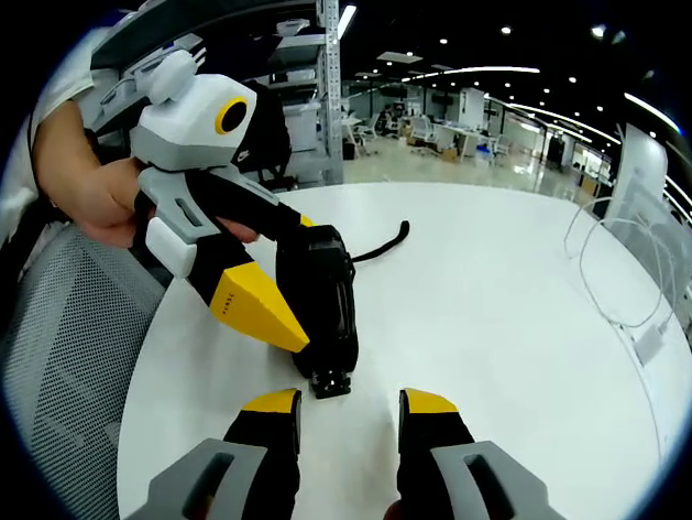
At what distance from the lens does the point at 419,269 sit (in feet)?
0.813

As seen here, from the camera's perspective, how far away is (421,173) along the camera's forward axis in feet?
9.528

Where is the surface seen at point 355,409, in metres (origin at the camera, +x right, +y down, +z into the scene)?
(0.006, 0.102, 0.136)

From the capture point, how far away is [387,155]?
3611 millimetres

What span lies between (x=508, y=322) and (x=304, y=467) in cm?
21.3

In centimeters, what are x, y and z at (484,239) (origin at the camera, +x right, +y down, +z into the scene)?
(20.0, -3.2, 29.5)

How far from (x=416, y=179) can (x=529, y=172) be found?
9.631 ft

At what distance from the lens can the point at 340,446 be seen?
4.46 inches

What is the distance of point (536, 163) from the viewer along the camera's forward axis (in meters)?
3.326

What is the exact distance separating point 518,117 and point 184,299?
610.3 centimetres

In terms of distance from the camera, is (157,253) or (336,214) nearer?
(157,253)

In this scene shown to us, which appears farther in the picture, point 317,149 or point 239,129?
point 317,149

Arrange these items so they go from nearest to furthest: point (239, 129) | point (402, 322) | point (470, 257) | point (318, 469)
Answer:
point (318, 469) → point (239, 129) → point (402, 322) → point (470, 257)

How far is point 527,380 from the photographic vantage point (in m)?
0.129

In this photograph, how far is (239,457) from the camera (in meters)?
0.045

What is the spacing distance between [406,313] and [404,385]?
7.0 centimetres

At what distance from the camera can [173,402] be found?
12.8cm

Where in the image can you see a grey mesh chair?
[62,358]
